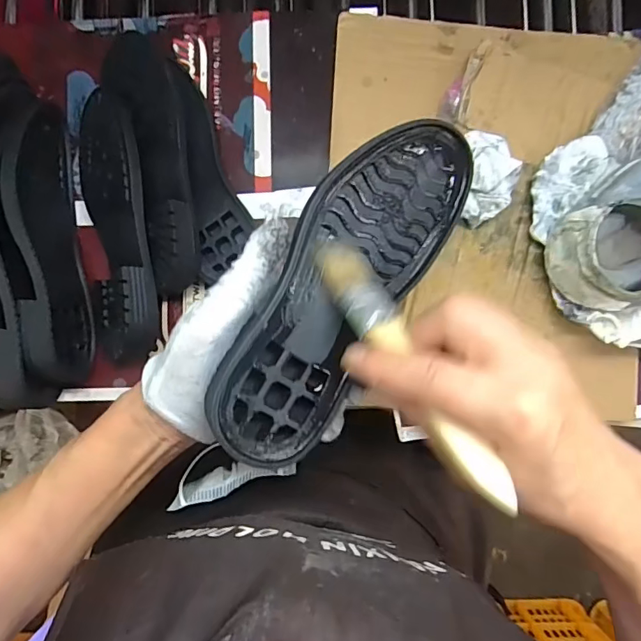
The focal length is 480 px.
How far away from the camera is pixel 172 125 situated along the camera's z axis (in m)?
0.366

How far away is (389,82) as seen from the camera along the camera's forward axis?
394 millimetres

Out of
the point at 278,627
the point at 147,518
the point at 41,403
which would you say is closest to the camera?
the point at 278,627

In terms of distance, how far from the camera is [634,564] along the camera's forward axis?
8.64 inches

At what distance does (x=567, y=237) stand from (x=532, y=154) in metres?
0.083

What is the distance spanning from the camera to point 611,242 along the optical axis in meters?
0.359

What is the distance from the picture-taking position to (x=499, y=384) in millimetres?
193

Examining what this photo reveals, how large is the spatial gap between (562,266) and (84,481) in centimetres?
34.4

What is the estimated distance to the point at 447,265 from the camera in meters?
0.380

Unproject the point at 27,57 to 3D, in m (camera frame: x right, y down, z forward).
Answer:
(-0.259, -0.233, 0.426)

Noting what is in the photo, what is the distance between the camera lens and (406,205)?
0.279m

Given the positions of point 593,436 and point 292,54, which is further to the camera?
point 292,54

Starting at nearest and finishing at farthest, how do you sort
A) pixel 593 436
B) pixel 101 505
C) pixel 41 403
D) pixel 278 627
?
1. pixel 278 627
2. pixel 593 436
3. pixel 101 505
4. pixel 41 403

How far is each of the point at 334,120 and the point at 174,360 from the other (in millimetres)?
253

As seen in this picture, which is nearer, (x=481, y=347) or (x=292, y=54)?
(x=481, y=347)

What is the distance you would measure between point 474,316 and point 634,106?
0.994 feet

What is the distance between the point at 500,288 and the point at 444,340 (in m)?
0.196

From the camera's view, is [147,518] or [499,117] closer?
[147,518]

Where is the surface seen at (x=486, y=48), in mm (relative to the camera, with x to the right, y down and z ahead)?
(131, -215, 380)

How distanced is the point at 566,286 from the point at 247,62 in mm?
317

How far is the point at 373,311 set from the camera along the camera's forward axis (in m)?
0.239

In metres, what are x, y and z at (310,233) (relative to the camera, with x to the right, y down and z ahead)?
(-0.005, -0.044, 0.246)

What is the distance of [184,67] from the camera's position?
16.25 inches
